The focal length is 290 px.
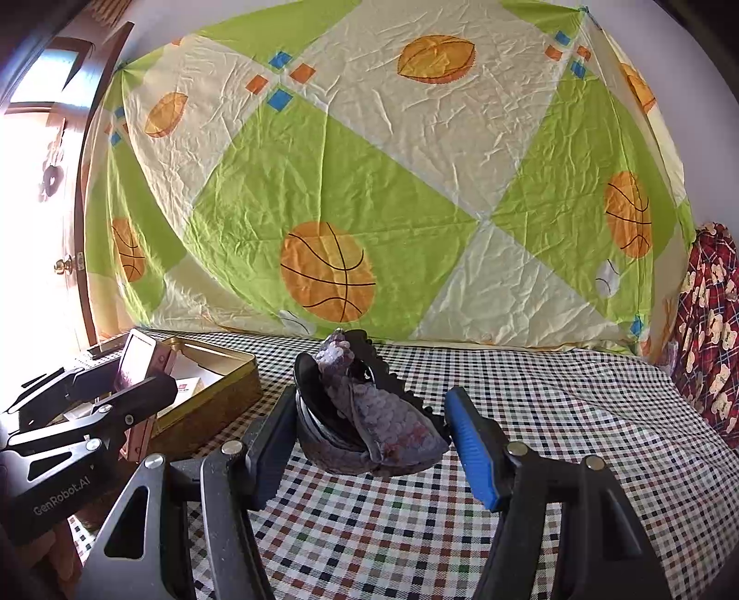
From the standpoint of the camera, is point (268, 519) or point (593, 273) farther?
point (593, 273)

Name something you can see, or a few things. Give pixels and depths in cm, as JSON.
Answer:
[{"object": "basketball-print sheet", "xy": [370, 185], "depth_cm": 38.7}]

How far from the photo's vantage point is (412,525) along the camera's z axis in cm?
15.8

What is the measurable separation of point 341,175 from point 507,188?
0.252m

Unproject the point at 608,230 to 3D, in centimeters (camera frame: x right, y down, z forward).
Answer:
(40.3, -15.0, 34.3)

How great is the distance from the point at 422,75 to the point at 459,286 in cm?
35.4

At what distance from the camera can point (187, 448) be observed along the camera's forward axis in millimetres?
206

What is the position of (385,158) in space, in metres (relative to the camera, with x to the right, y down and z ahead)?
(0.019, -0.237, 0.373)

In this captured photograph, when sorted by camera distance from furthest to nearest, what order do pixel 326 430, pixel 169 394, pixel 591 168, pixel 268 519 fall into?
1. pixel 591 168
2. pixel 268 519
3. pixel 169 394
4. pixel 326 430

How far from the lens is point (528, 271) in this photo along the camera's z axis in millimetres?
389

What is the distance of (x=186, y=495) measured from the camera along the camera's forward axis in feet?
0.187

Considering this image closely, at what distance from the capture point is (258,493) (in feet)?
0.206

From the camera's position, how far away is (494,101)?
0.323m

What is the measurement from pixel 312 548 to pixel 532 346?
429 mm

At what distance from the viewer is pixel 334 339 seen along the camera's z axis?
0.405 feet

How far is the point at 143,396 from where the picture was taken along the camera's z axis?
10.2cm

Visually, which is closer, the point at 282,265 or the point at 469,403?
the point at 469,403

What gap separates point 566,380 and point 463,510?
0.265m
